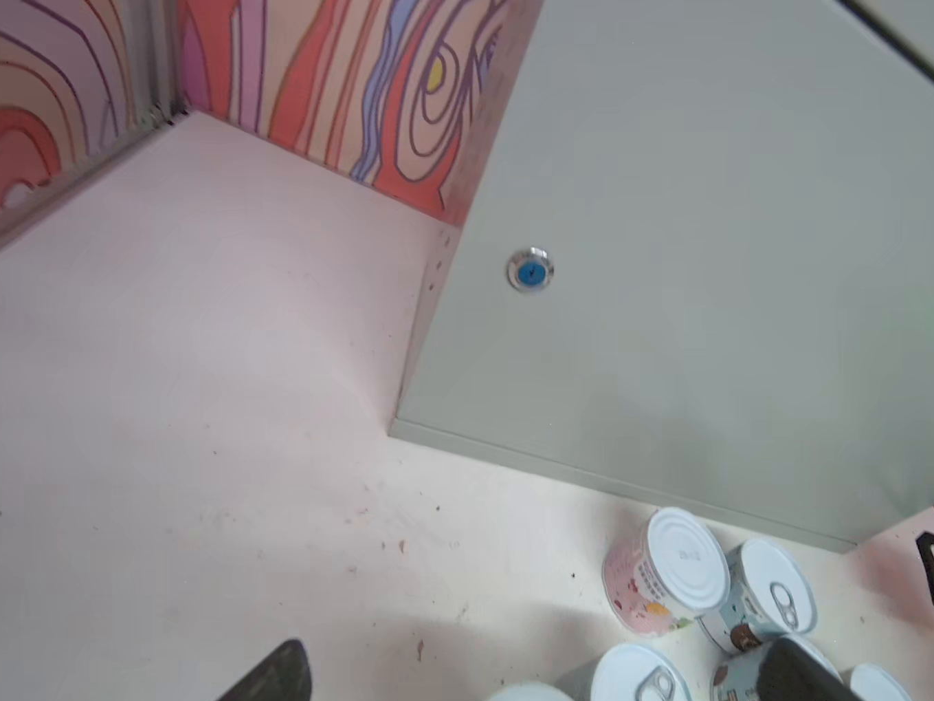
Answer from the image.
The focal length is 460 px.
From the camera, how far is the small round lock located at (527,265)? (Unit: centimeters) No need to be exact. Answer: 26 centimeters
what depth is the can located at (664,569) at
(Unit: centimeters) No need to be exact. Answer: 33 centimeters
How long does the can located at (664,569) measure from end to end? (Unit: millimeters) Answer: 96 millimeters
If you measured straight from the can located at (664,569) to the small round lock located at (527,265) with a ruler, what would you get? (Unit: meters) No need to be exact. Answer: 0.22 meters
